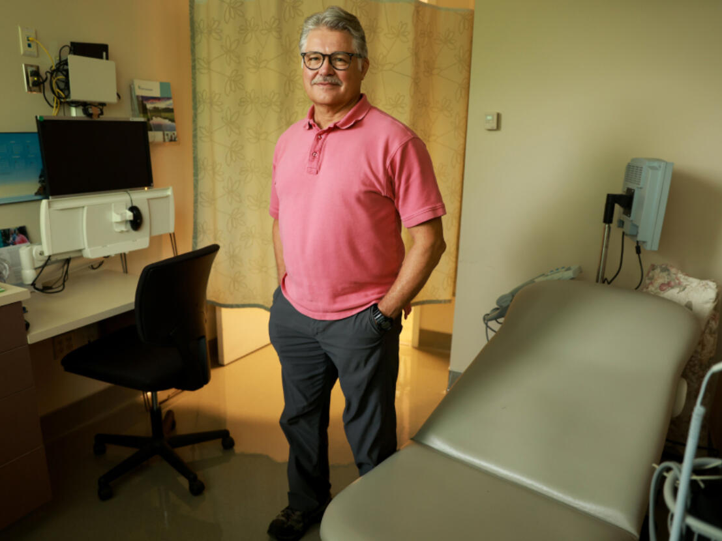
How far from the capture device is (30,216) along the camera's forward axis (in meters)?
2.11

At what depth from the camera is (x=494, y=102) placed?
2.26m

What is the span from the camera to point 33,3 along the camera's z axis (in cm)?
202

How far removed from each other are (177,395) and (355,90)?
1.92m

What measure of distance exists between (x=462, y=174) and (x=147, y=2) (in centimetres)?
173

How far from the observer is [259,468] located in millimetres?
2091

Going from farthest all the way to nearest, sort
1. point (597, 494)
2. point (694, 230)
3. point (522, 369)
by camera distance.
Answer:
point (694, 230) > point (522, 369) > point (597, 494)

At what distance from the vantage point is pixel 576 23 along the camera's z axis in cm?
207

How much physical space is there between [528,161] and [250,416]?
1.75 meters

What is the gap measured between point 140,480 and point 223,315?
1089 mm

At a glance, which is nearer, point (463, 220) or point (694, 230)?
point (694, 230)

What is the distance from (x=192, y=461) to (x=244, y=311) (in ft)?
3.53

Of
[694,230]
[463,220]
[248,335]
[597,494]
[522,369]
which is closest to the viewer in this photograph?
[597,494]

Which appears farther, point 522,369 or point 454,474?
point 522,369

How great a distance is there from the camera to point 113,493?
1.92 meters

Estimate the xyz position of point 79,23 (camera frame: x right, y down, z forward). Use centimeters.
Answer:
(-119, -105, 218)

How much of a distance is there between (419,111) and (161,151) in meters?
1.33

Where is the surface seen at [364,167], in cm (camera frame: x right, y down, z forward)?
(1, -27, 137)

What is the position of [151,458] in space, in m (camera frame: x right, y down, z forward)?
(-0.87, 0.78, 2.13)

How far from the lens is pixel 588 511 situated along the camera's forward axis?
1.19 meters

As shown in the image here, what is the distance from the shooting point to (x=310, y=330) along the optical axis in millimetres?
1505

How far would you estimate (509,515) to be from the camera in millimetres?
1153
